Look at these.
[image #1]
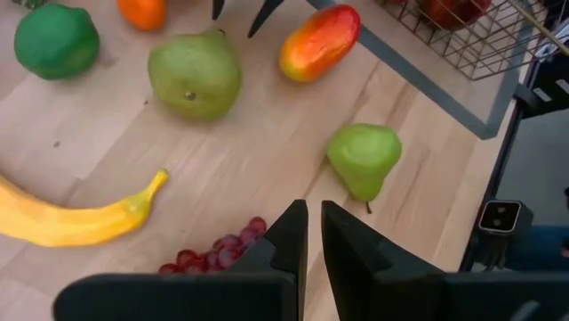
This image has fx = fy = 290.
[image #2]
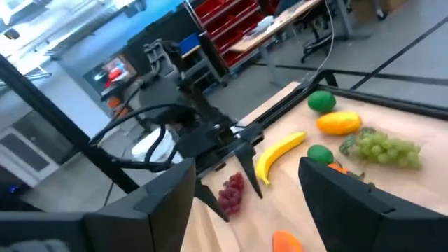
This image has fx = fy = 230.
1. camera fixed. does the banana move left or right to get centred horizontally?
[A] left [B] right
A
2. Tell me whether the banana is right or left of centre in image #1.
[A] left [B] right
A
